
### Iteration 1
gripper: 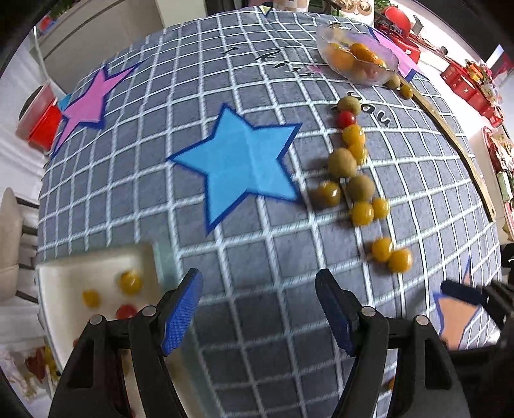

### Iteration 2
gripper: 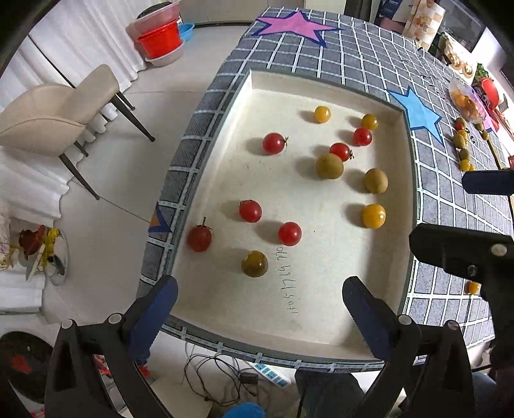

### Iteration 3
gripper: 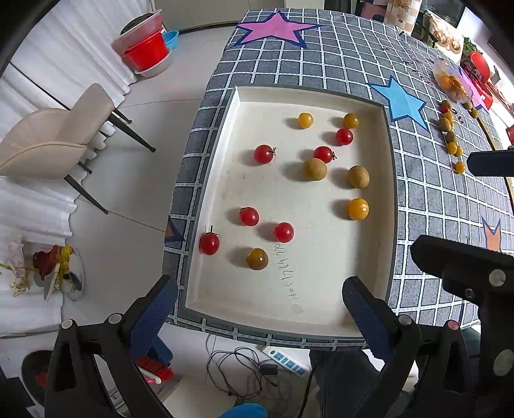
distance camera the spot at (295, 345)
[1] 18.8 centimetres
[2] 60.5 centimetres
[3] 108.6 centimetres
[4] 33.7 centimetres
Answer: [1] 18.8 centimetres
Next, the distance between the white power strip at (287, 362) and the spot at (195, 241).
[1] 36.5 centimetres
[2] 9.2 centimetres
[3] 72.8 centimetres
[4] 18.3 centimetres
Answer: [3] 72.8 centimetres
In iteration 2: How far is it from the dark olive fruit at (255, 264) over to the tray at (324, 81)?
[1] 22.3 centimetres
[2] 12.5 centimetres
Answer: [1] 22.3 centimetres
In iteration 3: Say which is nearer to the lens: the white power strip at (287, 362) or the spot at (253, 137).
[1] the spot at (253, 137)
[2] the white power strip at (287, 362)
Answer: [1] the spot at (253, 137)
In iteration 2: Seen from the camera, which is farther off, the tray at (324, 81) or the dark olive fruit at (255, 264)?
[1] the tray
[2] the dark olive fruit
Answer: [1] the tray
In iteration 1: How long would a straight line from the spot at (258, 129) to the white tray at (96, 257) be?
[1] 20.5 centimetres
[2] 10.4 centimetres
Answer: [1] 20.5 centimetres
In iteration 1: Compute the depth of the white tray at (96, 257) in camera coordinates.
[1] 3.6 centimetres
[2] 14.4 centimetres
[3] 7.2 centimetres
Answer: [2] 14.4 centimetres
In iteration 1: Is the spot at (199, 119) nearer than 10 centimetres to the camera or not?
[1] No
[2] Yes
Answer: [1] No
